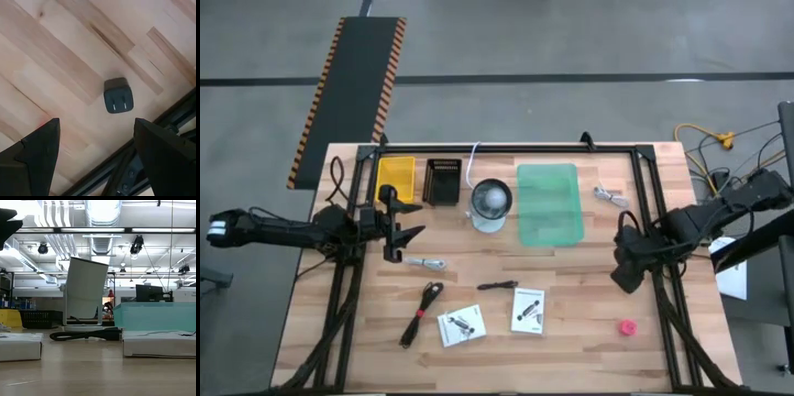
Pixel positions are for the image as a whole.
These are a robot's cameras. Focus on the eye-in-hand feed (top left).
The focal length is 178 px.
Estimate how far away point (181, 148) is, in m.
0.069
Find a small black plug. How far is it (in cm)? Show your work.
Pixel: (119, 97)
Opposite edges: (104, 98), (132, 92)
Size in the image = √((132 - 104)² + (98 - 92)²) = 29 px
Real size ≈ 3.1 cm
Distance = focal length × real size / size in the image = 178 × 3.1 / 29 = 19.0 cm
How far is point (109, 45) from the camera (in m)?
0.217
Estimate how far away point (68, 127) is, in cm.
26.6
